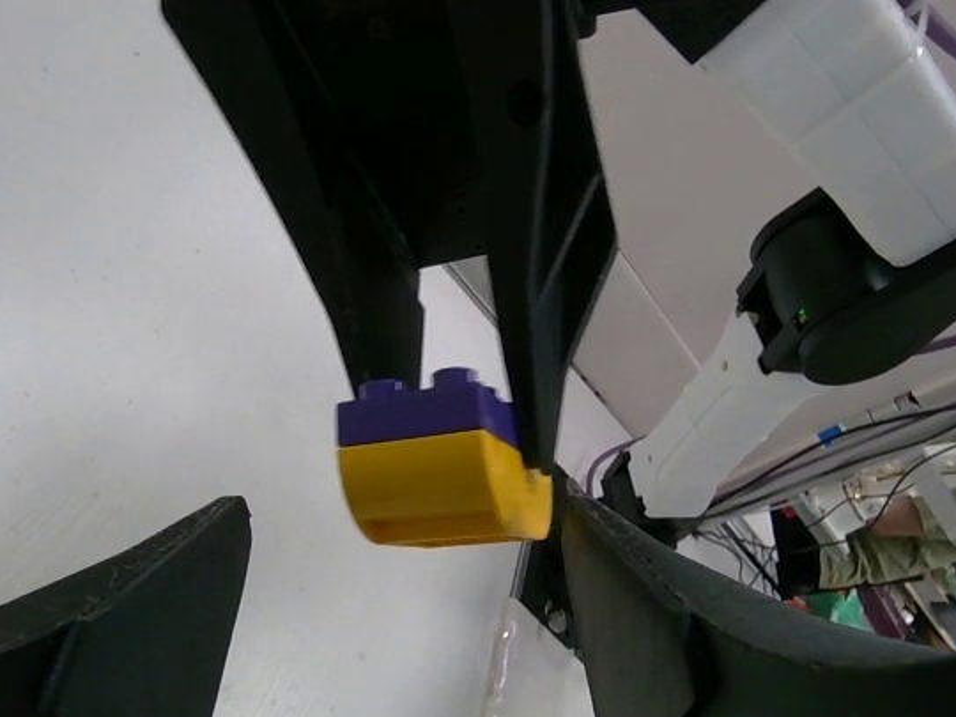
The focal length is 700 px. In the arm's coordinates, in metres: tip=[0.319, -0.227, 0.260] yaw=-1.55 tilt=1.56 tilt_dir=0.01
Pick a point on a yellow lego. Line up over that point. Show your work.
Yellow lego: pixel (445, 494)
Going straight down, the gripper lands at: (401, 510)
Gap right in the picture ≈ -0.004 m
Gap up in the picture ≈ -0.007 m (measured parallel to the ground, though from here the point appears above the landing spot)
Picture right, in the arm's axes = (cos(yaw), sin(yaw)) = (cos(-1.55), sin(-1.55)) = (0.021, -1.000)
Picture up, in the arm's axes = (-sin(yaw), cos(yaw)) = (1.000, 0.021)
Move = gap right · picture right + gap up · picture up = -0.004 · (0.021, -1.000) + (-0.007) · (1.000, 0.021) = (-0.007, 0.004) m
Target = tip + move = (0.319, -0.227) + (-0.007, 0.004) = (0.312, -0.223) m
Distance to move = √((-0.007)² + 0.004²) = 0.008 m
Lined up to begin with (within 0.02 m)? 0.008 < 0.02, so yes
